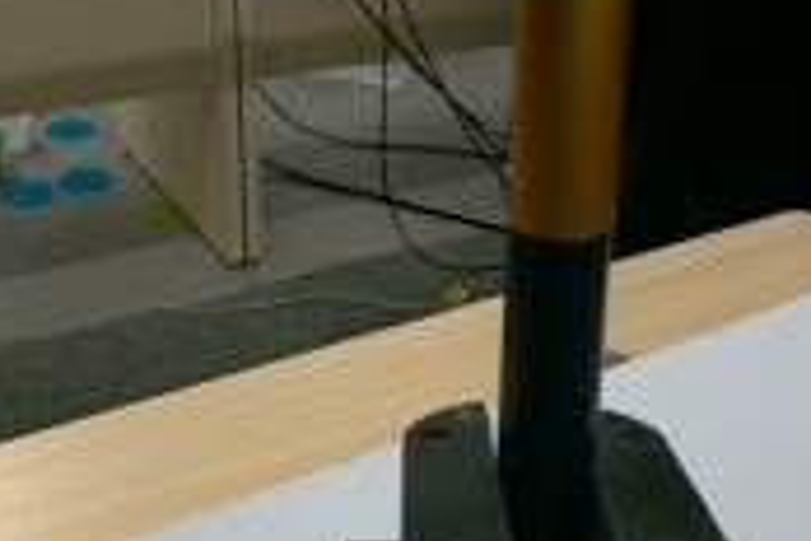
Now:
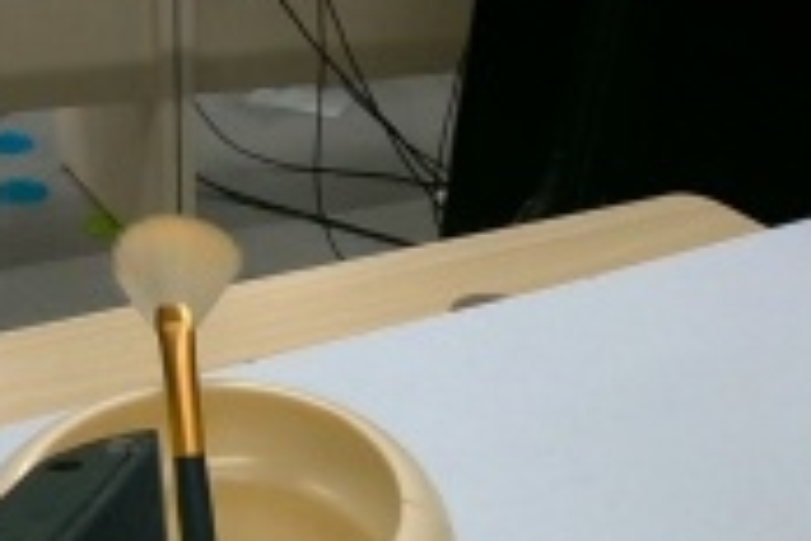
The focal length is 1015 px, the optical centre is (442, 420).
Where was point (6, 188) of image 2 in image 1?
[70, 178]
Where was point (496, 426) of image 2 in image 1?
hidden
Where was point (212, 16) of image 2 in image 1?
out of view
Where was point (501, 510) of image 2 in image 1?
out of view
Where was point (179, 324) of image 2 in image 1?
moved
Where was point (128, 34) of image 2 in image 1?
[187, 21]
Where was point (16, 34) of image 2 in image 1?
[75, 27]
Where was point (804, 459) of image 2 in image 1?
out of view
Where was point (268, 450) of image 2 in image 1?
out of view
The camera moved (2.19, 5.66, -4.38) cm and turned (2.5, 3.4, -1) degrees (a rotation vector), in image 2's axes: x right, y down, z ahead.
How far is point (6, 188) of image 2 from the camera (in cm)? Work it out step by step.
Match in image 1: (70, 178)
Lens distortion: small
With the camera's turn undone = (70, 178) rotated by (-2.5, -3.4, 1) degrees = (8, 212)
Shift in y = 212 - 188 = 24 px
Pixels from centre = 212 - 420 = -208 px
Depth = (focal length * move down - pixels from centre * move ahead) / shift = (1015 * 5.66 - (-208) * (-4.38)) / 24 = (5744.9 - 911.04) / 24 = 4833.86 / 24 = 201.4 cm
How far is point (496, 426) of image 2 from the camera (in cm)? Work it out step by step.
Match in image 1: hidden, so can't triangulate
Depth by eye ~ 42.1 cm
